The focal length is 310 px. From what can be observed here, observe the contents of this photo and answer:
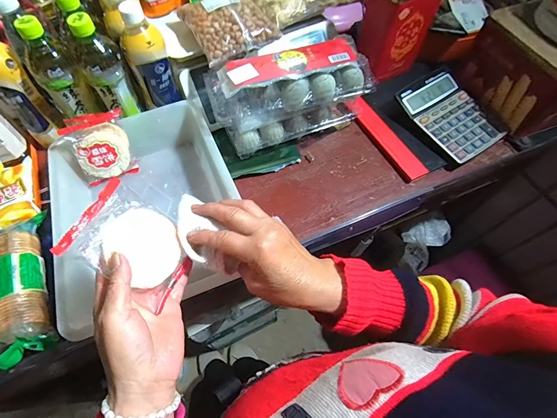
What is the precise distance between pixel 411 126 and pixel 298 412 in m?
0.50

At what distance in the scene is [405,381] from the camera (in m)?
0.23

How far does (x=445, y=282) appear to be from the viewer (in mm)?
339

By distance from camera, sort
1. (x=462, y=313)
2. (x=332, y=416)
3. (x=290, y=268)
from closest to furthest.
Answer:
(x=332, y=416) → (x=290, y=268) → (x=462, y=313)

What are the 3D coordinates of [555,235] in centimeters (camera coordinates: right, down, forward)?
(64.9, 6.2, 80.1)

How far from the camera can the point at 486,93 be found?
60.9cm

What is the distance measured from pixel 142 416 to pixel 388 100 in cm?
58.4

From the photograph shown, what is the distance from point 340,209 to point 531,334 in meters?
0.31

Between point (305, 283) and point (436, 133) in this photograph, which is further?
point (436, 133)

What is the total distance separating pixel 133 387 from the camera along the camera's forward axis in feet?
0.76

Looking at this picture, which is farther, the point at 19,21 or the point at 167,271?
the point at 19,21

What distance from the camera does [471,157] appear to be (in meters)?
0.54

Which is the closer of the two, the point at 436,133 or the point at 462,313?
the point at 462,313

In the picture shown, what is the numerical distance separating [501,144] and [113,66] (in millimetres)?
659

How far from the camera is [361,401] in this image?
0.23 metres

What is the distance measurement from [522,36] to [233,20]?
46.0 centimetres

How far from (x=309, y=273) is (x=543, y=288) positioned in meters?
0.88

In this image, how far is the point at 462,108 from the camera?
58.7cm

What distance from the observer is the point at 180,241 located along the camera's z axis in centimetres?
30.7

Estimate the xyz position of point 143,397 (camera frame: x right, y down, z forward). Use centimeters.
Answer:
(-10.5, 14.6, 23.6)

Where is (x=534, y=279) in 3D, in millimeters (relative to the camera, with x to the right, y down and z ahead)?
(665, 184, 884)

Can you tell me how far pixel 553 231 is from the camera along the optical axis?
0.80 metres

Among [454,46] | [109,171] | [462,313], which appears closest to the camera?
[462,313]
